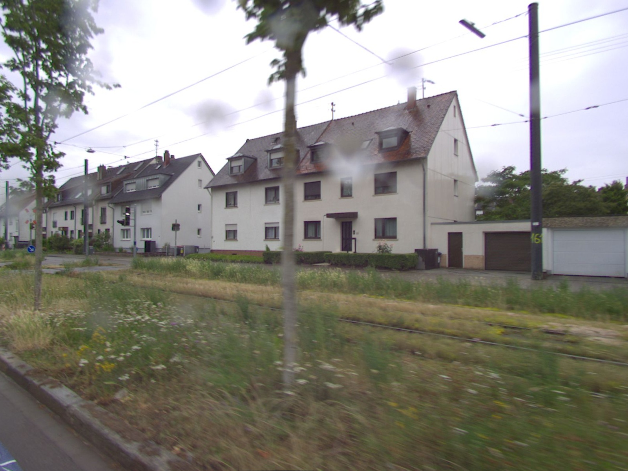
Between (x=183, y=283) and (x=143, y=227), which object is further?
(x=143, y=227)

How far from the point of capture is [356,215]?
25.9 metres

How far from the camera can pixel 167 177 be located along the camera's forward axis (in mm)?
42044

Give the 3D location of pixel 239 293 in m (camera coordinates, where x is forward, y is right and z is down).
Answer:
(11.20, -2.18, 1.64)

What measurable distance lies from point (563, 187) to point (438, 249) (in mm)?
7947

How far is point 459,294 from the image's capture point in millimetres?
10675

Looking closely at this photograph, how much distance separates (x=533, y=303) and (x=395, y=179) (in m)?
16.2

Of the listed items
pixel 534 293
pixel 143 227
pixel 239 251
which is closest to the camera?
pixel 534 293

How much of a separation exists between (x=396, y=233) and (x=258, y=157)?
1569 cm

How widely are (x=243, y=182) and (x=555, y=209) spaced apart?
2149 centimetres

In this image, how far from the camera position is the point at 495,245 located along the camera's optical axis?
71.9 ft

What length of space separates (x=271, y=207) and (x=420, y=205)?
472 inches

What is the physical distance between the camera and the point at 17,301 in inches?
318

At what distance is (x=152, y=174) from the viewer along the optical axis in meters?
47.0

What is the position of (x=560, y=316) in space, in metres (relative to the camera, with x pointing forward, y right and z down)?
(8.45, 5.05, 1.61)

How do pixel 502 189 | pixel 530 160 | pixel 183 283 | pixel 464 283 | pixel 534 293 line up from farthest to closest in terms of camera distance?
pixel 502 189 > pixel 530 160 > pixel 183 283 > pixel 464 283 > pixel 534 293

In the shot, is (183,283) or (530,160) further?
(530,160)

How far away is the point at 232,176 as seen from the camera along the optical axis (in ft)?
112

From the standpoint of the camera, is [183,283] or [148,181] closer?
[183,283]

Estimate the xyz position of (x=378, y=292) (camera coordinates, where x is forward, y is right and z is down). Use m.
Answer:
(11.68, 1.88, 1.62)

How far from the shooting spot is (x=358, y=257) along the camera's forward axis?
22.1 metres

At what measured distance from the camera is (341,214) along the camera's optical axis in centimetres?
2563

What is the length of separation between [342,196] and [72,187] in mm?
52847
